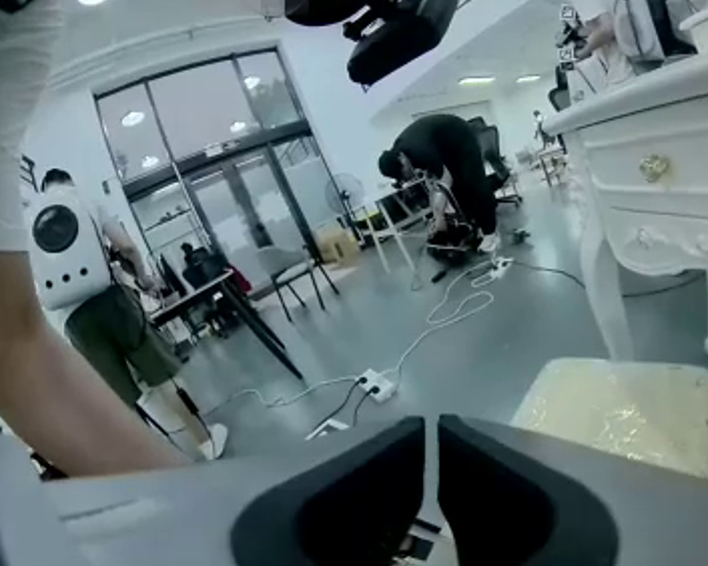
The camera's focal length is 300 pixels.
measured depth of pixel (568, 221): 1.9 m
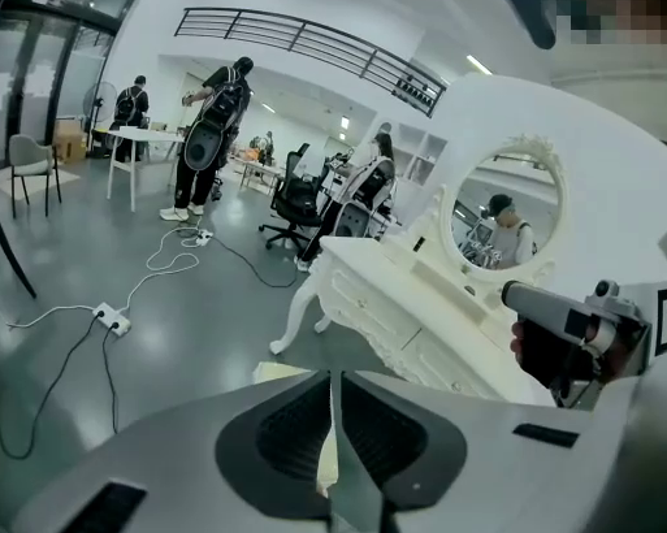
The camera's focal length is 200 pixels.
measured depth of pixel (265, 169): 3.8 m
